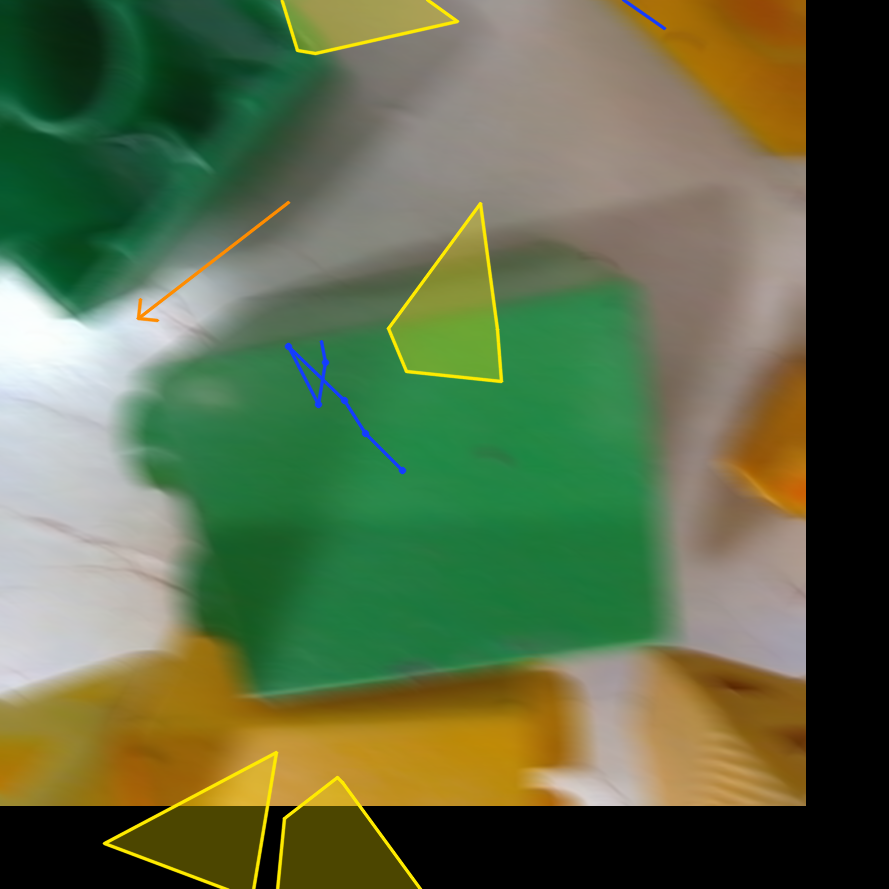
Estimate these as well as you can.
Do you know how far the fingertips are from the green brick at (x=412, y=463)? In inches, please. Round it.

2

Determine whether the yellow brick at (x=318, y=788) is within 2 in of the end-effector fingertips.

yes

